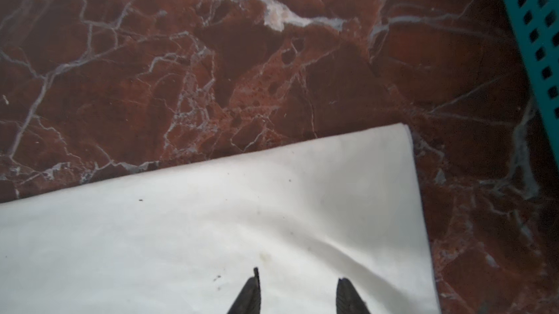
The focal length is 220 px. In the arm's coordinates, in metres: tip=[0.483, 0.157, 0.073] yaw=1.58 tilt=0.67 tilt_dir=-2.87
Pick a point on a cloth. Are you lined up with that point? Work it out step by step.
Cloth: pixel (122, 261)
Spot straight below the gripper: (310, 256)
Error right in the image ≈ -0.144 m
Error up in the image ≈ -0.009 m
Image right, in the arm's axes = (cos(yaw), sin(yaw)) = (cos(1.58), sin(1.58)) = (-0.009, 1.000)
Image up, in the arm's axes = (-sin(yaw), cos(yaw)) = (-1.000, -0.009)
Move = error right * image right + error up * image up = -0.144 * (-0.009, 1.000) + (-0.009) * (-1.000, -0.009) = (0.010, -0.144) m
Goal = tip + move = (0.483, 0.157) + (0.010, -0.144) = (0.493, 0.013) m
Distance to move = sqrt(0.010^2 + (-0.144)^2) = 0.144 m
Lined up (within 0.02 m)? 0.144 >= 0.02, so no
